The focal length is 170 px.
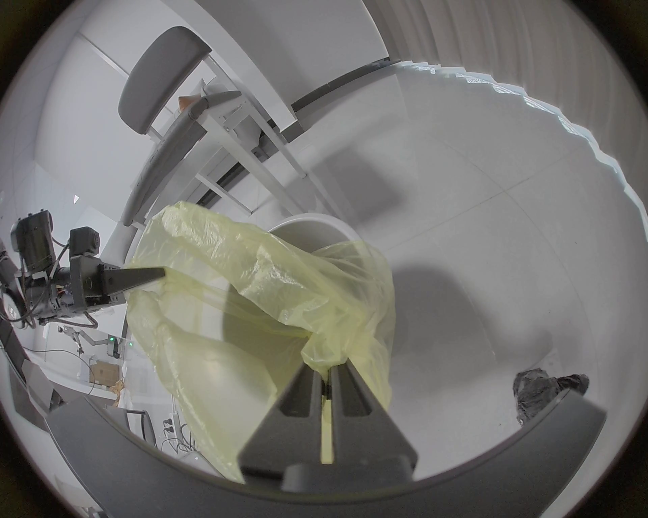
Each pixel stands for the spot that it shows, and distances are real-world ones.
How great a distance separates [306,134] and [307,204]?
0.687m

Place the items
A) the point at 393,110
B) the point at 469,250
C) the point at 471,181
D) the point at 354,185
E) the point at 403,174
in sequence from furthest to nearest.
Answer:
the point at 393,110, the point at 354,185, the point at 403,174, the point at 471,181, the point at 469,250

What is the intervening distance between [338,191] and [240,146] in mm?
370

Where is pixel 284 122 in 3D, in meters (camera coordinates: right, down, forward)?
(-0.252, -0.868, 0.917)

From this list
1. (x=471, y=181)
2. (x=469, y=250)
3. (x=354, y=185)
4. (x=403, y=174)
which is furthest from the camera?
(x=354, y=185)

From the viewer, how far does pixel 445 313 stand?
289mm

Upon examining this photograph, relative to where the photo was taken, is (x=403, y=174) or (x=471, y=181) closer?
(x=471, y=181)

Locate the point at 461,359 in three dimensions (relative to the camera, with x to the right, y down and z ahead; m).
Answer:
(0.250, 0.181, 0.240)

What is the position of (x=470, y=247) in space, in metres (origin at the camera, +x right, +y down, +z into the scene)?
(0.315, -0.027, 0.308)

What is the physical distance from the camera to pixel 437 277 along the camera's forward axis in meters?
0.324

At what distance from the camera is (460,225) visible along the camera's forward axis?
33.7 centimetres

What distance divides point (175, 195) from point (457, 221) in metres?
0.642

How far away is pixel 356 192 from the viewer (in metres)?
0.534

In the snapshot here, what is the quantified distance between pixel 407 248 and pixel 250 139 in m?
1.098

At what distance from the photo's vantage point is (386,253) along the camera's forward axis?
1.331 ft

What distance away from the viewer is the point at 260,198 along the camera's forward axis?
0.849 meters

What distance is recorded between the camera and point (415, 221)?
0.397 metres

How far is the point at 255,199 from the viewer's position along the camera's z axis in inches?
34.50

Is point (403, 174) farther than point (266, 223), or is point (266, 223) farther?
point (266, 223)

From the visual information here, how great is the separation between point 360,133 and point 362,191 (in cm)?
39.5

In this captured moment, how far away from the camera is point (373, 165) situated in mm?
551

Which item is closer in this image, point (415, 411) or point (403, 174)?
point (415, 411)

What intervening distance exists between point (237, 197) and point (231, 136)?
89.6cm
